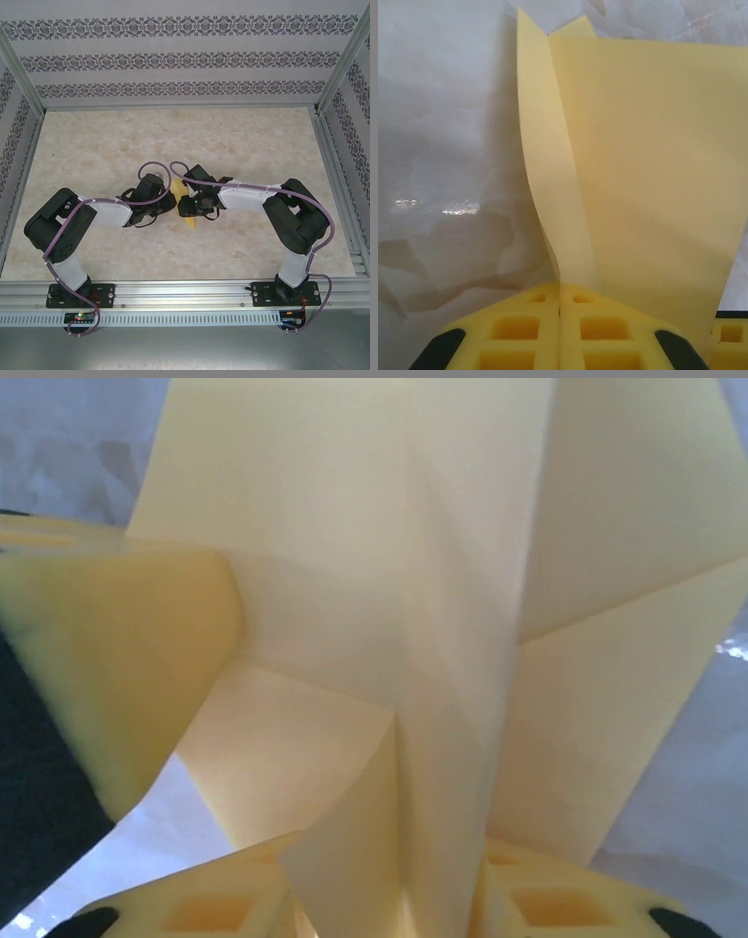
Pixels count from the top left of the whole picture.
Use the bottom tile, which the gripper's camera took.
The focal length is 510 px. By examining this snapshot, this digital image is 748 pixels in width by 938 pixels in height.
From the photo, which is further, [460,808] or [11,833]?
[460,808]

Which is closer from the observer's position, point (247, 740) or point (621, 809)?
point (621, 809)

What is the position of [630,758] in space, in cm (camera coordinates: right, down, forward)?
(4.0, 1.6, 7.8)

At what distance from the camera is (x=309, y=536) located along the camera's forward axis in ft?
0.293

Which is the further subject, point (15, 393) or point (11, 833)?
point (15, 393)

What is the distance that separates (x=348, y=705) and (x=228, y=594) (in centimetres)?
3.0

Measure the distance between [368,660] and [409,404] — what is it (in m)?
0.042

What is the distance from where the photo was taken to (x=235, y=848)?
111mm

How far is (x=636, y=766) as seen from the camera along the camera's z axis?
0.256 ft

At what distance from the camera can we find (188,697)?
7.8 centimetres

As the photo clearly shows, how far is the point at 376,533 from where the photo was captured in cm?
8.5

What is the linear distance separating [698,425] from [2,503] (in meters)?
0.143

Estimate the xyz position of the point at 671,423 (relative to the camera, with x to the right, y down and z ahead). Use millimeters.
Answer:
(40, -32, 68)

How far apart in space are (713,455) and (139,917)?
9.5 centimetres

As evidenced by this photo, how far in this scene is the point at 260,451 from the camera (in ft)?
0.291

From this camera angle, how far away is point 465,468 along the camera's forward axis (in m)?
0.078

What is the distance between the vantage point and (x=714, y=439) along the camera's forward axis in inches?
2.63
